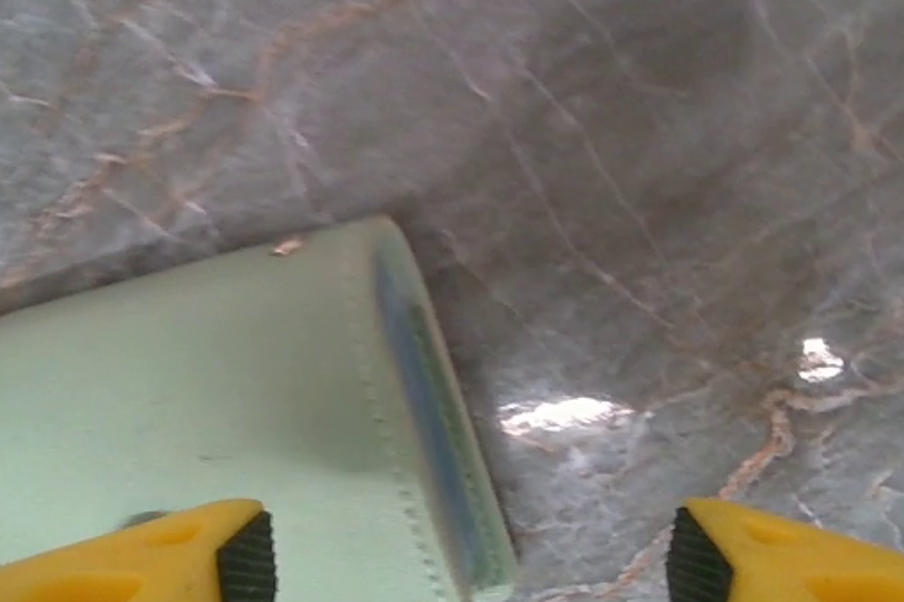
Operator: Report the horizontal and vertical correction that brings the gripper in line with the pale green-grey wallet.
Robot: Aligning the claw with the pale green-grey wallet in the end effector's frame takes 30 millimetres to the left and 11 millimetres up.
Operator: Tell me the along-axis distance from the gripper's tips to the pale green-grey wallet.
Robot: The forward offset of the pale green-grey wallet from the gripper's fingertips along the gripper's pointing direction is 20 millimetres.
